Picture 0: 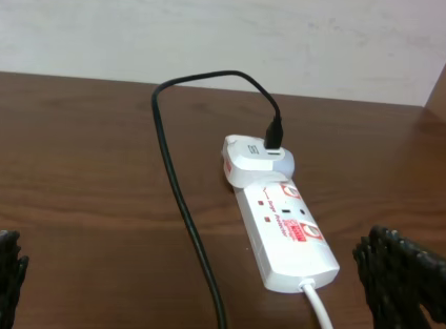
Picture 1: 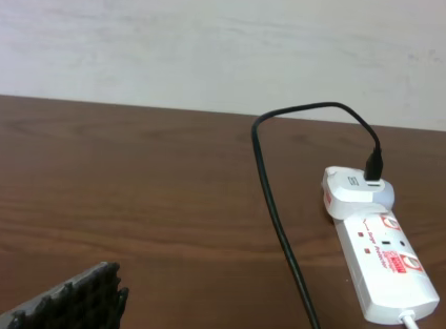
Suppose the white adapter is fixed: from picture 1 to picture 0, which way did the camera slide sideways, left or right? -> Right.
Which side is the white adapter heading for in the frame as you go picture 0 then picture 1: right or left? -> Right.
